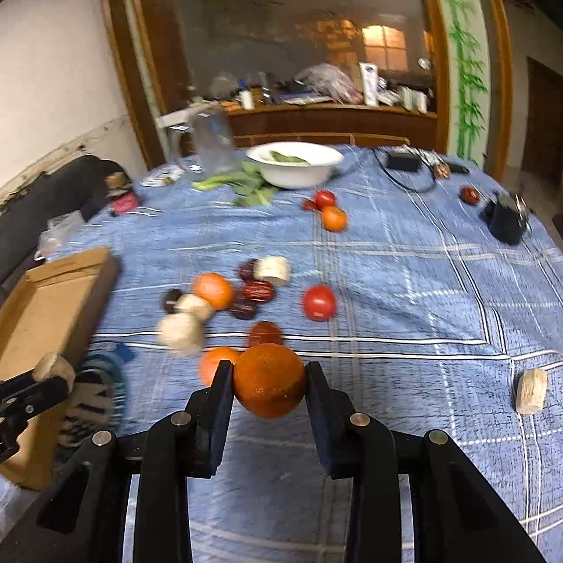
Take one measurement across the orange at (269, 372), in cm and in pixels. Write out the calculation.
Physical size ≈ 3.3 cm
Edge pixels: (269, 343), (269, 419)
Apparent size = 419 − 343 = 76 px
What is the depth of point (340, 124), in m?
0.753
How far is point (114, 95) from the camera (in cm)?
108.7
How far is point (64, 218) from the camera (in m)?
0.722
